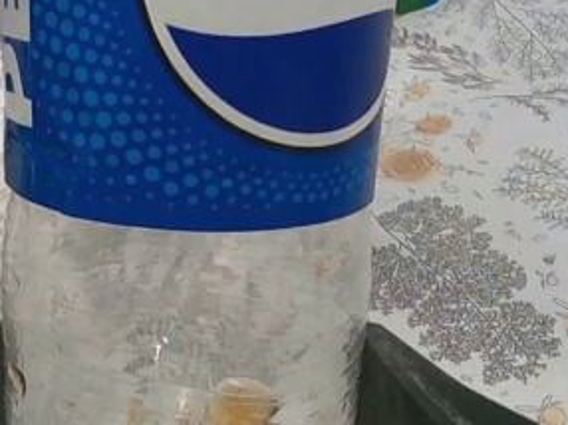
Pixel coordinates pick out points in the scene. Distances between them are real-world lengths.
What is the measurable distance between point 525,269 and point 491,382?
0.071 metres

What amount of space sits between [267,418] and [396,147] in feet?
1.275

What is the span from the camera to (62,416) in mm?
120

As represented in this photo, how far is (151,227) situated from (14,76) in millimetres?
30

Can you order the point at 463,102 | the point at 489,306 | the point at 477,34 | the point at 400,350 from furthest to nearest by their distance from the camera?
the point at 477,34, the point at 463,102, the point at 489,306, the point at 400,350

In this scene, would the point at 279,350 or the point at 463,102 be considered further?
the point at 463,102

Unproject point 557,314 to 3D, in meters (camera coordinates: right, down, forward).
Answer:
(0.130, 0.050, 0.391)

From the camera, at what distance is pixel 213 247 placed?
111mm

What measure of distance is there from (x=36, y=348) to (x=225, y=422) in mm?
32

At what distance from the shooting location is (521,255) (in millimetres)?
421

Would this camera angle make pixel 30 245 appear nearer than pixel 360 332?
Yes

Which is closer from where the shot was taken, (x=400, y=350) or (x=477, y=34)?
(x=400, y=350)

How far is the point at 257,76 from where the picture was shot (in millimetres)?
104

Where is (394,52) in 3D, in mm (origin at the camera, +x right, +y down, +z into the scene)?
(76, -113, 571)

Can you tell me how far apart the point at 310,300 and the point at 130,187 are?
3.4 cm

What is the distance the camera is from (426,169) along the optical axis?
0.479 m

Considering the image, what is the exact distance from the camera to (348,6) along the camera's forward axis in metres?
0.107

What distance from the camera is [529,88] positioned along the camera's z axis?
51.4cm

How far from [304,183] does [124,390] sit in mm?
42

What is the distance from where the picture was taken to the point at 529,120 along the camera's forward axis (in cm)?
49.3

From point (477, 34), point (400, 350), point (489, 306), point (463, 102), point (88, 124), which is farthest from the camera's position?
point (477, 34)

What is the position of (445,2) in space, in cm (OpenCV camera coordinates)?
(11.8, -15.5, 60.1)

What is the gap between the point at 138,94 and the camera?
10.2 centimetres
